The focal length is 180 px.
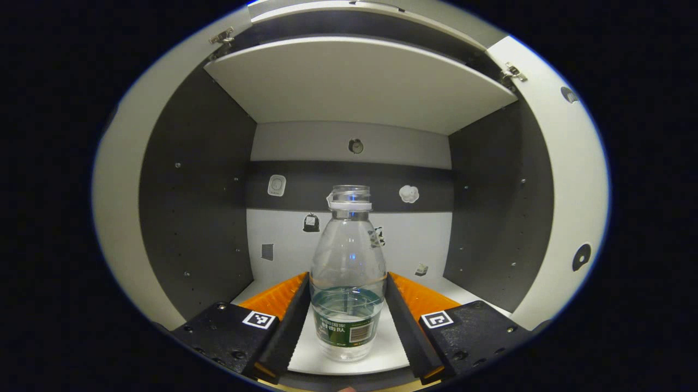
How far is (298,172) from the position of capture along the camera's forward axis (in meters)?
0.36

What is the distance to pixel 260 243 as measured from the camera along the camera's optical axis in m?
0.34

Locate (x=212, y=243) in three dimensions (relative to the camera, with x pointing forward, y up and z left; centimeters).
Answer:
(21.2, -8.2, 21.9)

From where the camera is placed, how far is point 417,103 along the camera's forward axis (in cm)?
27.3

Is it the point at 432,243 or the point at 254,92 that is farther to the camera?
the point at 432,243

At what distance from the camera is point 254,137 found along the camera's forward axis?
1.147ft

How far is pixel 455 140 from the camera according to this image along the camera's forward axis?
371 millimetres

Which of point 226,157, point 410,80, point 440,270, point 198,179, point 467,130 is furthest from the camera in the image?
point 440,270

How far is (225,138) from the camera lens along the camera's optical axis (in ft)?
0.78

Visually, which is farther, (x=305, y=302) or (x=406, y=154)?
(x=406, y=154)

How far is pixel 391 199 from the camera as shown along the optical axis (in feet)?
1.23

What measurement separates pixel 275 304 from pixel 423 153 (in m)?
0.44

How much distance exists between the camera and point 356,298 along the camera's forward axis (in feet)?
0.34

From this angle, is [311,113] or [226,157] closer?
[226,157]

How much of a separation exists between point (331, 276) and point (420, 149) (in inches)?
15.63

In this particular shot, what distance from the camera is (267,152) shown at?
0.35 m

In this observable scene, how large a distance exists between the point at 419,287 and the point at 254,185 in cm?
36.6

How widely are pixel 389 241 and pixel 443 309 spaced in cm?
30.1

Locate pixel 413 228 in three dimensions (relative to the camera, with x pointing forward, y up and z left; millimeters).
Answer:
(377, -78, -151)

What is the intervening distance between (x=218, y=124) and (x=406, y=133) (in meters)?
0.41

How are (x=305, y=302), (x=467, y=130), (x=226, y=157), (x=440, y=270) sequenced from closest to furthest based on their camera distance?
(x=305, y=302) < (x=226, y=157) < (x=467, y=130) < (x=440, y=270)

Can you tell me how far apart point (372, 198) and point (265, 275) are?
32.1 centimetres

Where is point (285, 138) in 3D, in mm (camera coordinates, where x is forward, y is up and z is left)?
(359, 158, 142)
